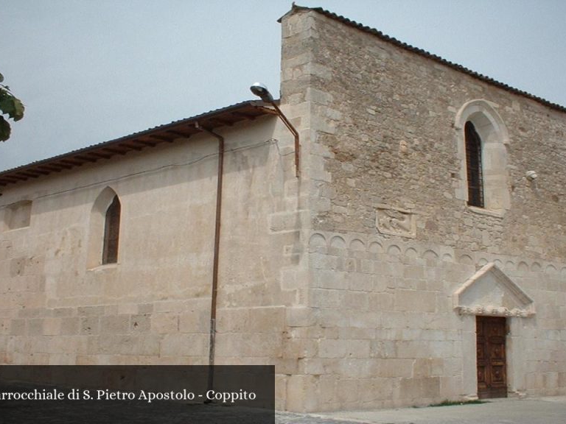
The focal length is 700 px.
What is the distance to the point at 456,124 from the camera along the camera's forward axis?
1328 centimetres

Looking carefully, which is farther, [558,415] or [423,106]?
[423,106]

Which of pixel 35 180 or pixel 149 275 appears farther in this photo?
pixel 35 180

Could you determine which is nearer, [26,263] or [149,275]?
[149,275]

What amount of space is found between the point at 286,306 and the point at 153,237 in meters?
3.68

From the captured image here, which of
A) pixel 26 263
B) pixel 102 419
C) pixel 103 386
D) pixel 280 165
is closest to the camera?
pixel 102 419

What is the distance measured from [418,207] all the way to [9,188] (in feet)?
34.0

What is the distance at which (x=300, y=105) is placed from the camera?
11.1 m

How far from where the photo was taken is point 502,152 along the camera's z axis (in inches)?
554

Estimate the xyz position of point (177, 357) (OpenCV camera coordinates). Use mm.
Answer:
(-1807, 2488, 11926)

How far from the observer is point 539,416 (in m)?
10.1

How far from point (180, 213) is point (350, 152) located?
340 cm

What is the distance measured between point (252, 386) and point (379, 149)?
14.5 feet

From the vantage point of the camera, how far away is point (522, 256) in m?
13.8

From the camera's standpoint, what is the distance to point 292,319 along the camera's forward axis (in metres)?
10.4

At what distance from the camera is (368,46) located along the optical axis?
12.0 m

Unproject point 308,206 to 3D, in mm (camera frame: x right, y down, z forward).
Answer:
(389, -85, 10619)

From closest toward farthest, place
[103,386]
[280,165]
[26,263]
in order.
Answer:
[280,165] → [103,386] → [26,263]

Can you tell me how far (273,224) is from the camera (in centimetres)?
1100

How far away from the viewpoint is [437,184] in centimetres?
1259

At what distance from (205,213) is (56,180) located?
5.31 m

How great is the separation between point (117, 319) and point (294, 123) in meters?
5.25

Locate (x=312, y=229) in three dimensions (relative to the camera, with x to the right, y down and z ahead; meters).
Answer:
(0.45, 0.26, 10.57)
